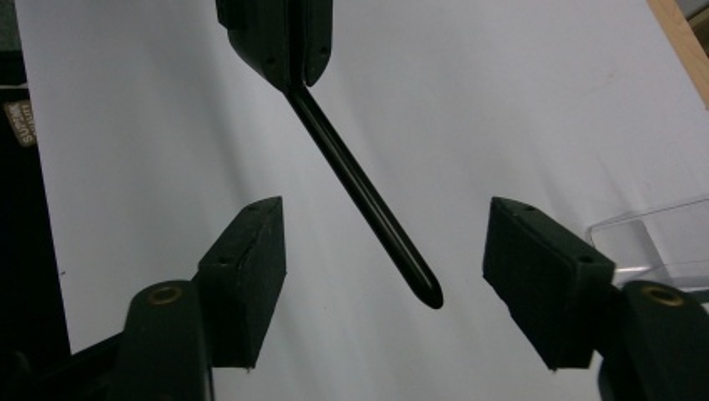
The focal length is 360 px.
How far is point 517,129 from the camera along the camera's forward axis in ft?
0.86

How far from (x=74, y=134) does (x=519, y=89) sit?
0.28 m

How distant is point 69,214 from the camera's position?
16.8cm

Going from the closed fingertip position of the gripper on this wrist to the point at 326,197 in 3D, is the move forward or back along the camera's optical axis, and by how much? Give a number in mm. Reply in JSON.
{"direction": "forward", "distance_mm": 94}

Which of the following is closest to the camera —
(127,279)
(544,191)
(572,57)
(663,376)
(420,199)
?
(663,376)

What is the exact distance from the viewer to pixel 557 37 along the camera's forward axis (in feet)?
0.99

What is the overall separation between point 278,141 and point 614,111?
27.5 cm

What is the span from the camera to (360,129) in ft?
0.74

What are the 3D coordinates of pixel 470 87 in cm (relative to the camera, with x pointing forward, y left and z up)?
(26.0, -8.4, 8.1)

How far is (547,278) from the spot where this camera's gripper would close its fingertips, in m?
0.05

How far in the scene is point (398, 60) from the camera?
24.9 centimetres

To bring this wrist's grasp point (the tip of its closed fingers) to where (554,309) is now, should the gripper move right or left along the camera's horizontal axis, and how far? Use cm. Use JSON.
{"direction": "right", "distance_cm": 3.1}

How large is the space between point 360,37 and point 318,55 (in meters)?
0.15

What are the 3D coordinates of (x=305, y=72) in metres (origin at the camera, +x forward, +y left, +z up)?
(0.112, 0.015, 0.039)

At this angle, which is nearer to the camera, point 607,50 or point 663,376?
point 663,376

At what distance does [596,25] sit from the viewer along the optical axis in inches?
12.68

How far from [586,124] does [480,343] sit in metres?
0.19

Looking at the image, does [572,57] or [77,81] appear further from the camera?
[572,57]

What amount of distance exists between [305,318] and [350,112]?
0.12m

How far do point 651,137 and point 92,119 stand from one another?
39.7cm

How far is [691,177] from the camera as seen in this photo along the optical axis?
0.30m

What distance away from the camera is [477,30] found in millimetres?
278

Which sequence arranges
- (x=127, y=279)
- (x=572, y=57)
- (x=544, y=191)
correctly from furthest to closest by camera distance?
1. (x=572, y=57)
2. (x=544, y=191)
3. (x=127, y=279)

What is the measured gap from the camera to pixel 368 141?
224mm

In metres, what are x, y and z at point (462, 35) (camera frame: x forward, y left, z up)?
(0.272, -0.082, 0.124)

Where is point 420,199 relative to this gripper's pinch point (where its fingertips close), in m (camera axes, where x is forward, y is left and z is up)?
(0.110, -0.032, 0.007)

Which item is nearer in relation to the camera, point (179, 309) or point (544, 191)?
point (179, 309)
